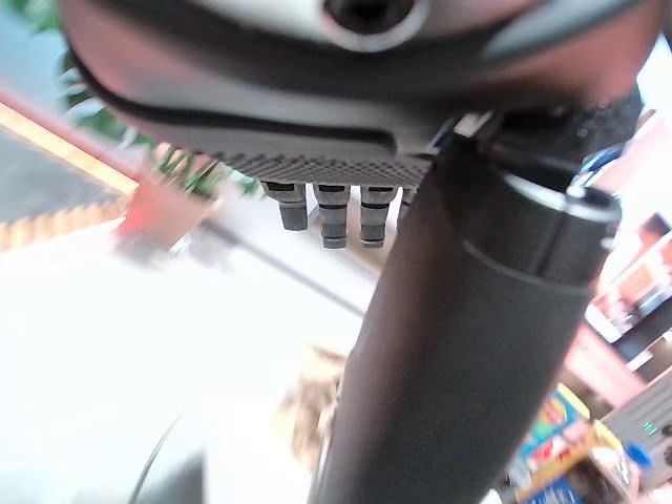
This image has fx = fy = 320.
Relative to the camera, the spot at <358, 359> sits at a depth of 8 centimetres.
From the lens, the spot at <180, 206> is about 99 centimetres away.
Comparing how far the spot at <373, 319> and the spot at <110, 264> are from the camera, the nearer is the spot at <373, 319>.
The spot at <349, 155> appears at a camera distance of 6 centimetres.
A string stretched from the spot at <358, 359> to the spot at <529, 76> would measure 6 centimetres.
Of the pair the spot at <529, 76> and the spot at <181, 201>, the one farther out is the spot at <181, 201>.
